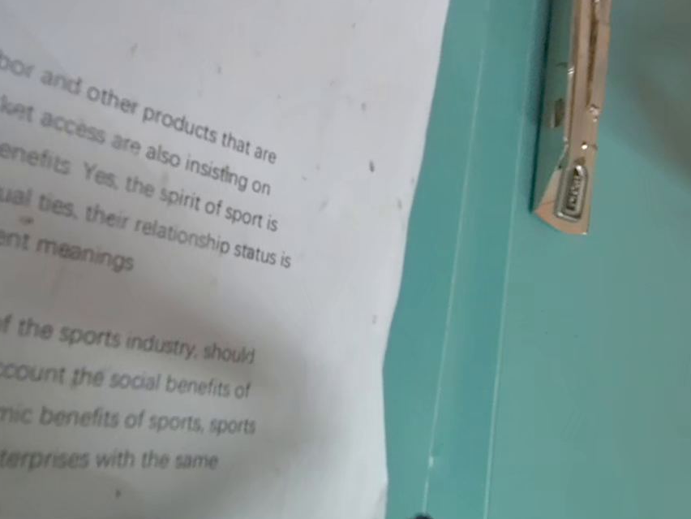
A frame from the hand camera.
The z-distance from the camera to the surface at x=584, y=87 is 16.9 cm.
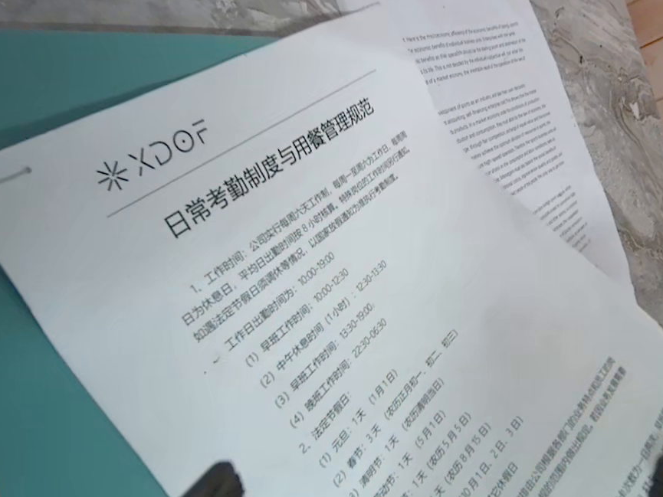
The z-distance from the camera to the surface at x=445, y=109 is 30.8 cm.
